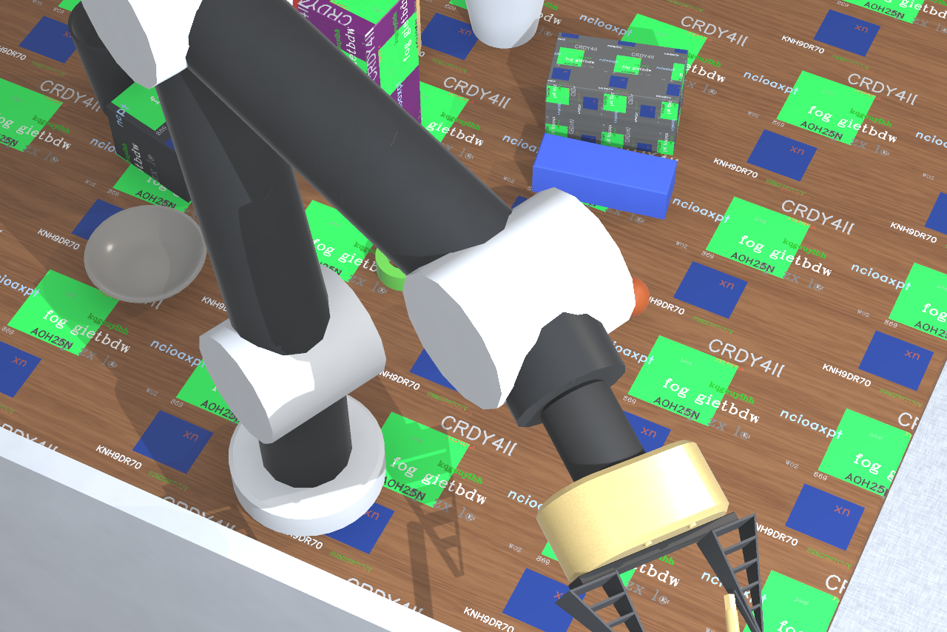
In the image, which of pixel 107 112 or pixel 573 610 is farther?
pixel 107 112

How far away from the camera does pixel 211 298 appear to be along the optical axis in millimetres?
1796

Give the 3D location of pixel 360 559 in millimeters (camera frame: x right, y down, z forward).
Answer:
(-91, 196, 1643)

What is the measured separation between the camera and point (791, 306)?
1.786m

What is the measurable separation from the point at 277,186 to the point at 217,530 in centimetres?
23.9

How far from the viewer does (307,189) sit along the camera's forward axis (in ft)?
6.128

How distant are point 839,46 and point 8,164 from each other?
79.4 cm

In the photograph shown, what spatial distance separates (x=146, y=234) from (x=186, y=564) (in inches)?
19.78

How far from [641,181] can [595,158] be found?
0.161ft

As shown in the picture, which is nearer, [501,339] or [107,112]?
[501,339]

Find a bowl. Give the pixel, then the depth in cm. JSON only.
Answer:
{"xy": [145, 254], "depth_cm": 182.1}

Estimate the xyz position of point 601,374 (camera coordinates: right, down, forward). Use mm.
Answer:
(77, 35, 1221)

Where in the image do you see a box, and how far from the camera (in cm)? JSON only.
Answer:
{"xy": [615, 92], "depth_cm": 183.4}

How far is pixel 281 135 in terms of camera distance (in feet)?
4.155

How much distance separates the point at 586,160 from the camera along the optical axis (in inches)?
72.25

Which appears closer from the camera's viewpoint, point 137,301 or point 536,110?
point 137,301

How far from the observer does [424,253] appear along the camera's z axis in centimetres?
123.5

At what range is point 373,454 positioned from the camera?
1660 mm

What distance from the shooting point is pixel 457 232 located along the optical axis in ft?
4.030
